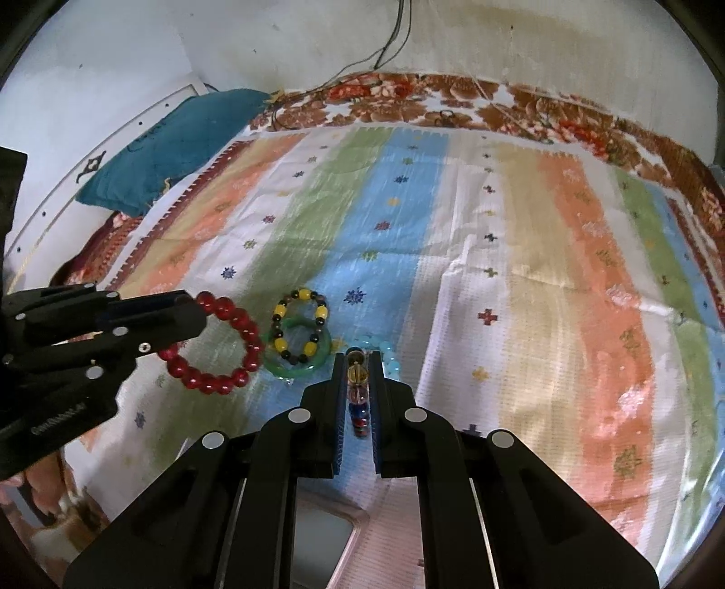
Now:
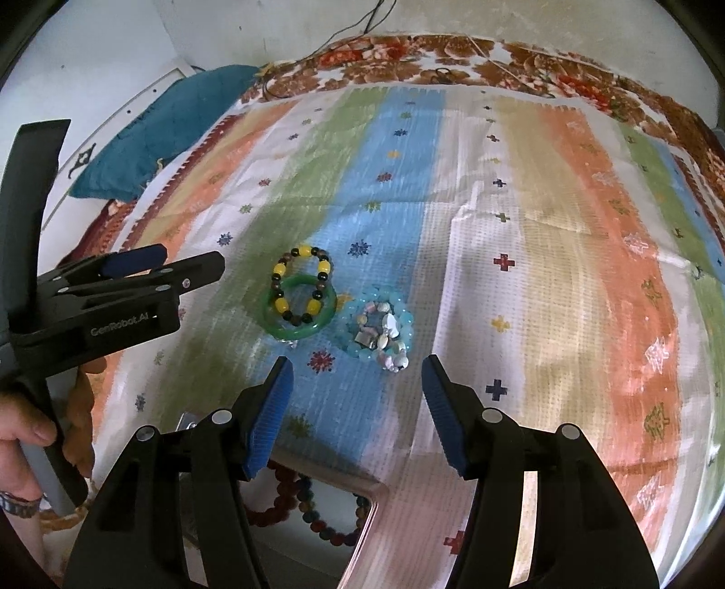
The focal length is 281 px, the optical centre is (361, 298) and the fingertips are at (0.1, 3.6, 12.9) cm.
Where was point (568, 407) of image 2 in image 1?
[538, 450]
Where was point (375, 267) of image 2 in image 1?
[369, 315]
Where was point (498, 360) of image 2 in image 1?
[475, 408]
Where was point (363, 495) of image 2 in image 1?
[347, 519]
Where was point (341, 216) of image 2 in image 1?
[340, 262]
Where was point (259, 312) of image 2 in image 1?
[259, 349]
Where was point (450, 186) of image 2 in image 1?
[444, 239]
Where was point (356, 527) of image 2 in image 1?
[338, 548]
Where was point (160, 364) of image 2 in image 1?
[161, 387]
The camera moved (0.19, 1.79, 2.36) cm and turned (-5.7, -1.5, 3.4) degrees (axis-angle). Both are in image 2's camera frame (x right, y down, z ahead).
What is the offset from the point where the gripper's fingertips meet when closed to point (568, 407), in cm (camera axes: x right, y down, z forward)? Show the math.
Same point in image 1: (538, 450)
Lens distortion: too large to triangulate
Estimated depth ≈ 16.2 cm
Right of the camera ≈ 16.1 cm
Down from the camera ≈ 8.5 cm
Offset = (right, down, depth) - fingertips = (16.1, 8.5, 16.2) - (0.1, 3.6, 12.9) = (16.0, 4.9, 3.3) cm
Between the fingers? no
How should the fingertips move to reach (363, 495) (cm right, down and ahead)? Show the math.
Same point in image 1: (347, 519)
Lens distortion: too large to triangulate
Estimated depth ≈ 11.6 cm
Right of the camera ≈ 0.1 cm
Down from the camera ≈ 9.9 cm
Offset = (right, down, depth) - fingertips = (0.1, 9.9, 11.6) - (0.1, 3.6, 12.9) = (0.0, 6.3, -1.3) cm
Between the fingers? no
